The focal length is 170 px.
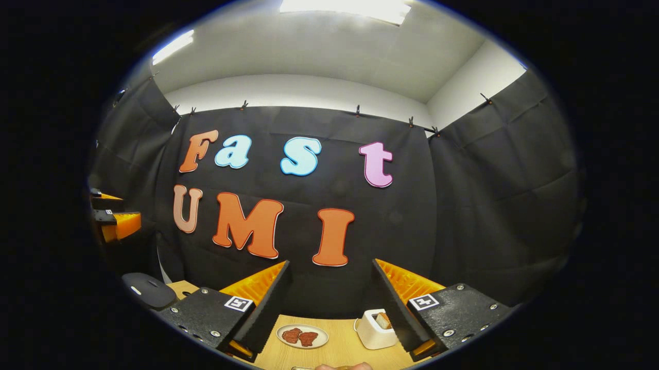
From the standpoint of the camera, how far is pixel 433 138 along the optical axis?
1.184 metres

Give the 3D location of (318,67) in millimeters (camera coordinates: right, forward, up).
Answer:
(-201, 2009, 2243)

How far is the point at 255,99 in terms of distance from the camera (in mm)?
1832

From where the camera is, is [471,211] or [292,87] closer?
[471,211]

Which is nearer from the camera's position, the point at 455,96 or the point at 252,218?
the point at 252,218

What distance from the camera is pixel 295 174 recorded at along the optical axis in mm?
798

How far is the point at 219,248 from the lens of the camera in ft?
2.076

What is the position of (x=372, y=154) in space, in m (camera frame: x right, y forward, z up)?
(0.243, 0.942, 0.224)

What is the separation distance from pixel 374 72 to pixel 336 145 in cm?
231.8

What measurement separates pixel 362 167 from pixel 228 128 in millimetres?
832

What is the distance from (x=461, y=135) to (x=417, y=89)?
7.090 ft

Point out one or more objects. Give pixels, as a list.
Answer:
- rice cooker (149, 290)
- white chopstick holder (371, 329)

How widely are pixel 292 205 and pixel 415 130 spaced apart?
3.698ft

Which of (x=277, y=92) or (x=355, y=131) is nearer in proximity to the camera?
(x=355, y=131)

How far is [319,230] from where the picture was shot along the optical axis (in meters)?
0.731

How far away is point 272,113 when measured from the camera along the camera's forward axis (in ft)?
2.838

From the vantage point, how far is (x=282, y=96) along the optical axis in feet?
6.333

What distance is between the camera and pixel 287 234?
27.67 inches
